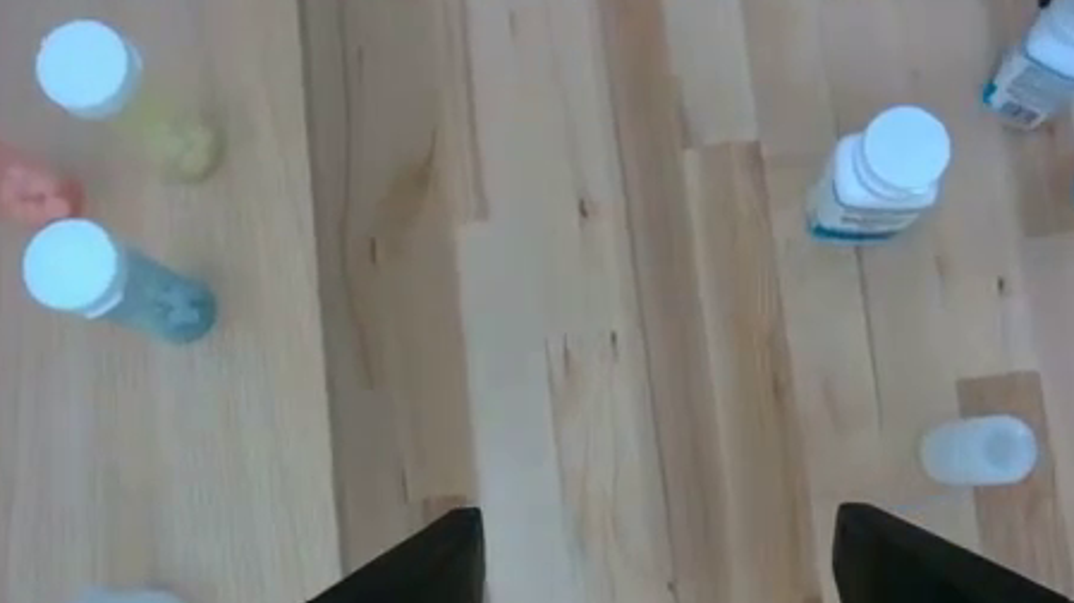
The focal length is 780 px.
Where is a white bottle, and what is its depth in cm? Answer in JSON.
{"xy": [876, 192], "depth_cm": 35.8}
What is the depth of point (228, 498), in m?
0.270
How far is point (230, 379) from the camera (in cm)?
27.4
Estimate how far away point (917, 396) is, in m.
0.419
